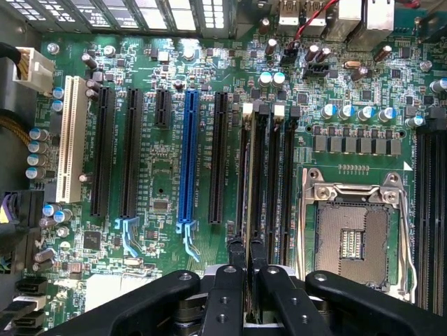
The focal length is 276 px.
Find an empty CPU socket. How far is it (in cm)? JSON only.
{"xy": [352, 234], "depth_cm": 18.9}
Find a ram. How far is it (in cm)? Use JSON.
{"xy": [245, 175], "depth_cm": 19.2}
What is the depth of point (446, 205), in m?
0.188
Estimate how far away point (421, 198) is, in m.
0.189
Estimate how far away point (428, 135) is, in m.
0.189
